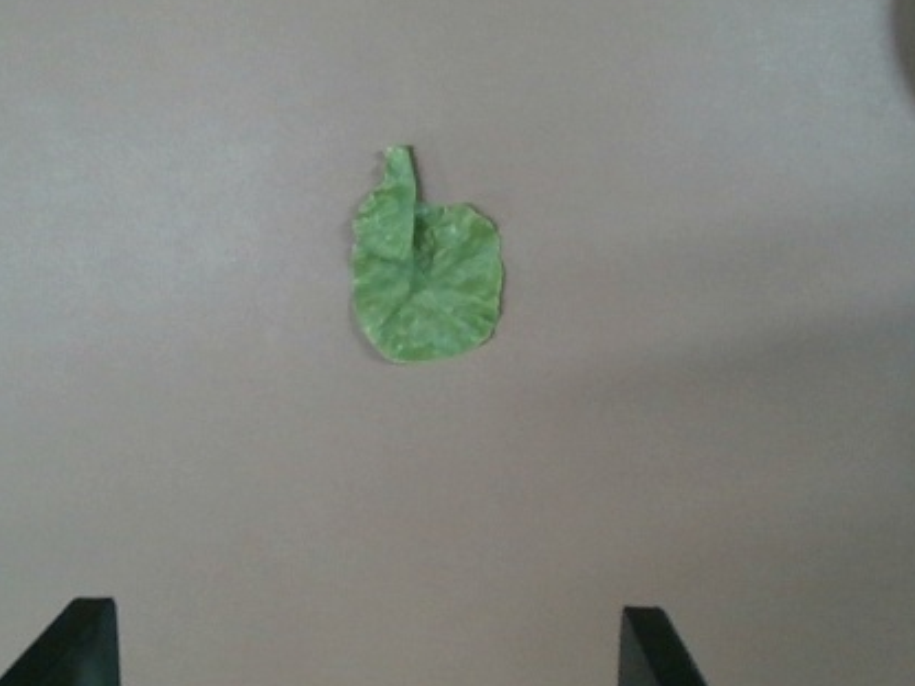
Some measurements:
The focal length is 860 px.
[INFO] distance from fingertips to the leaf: 44 cm
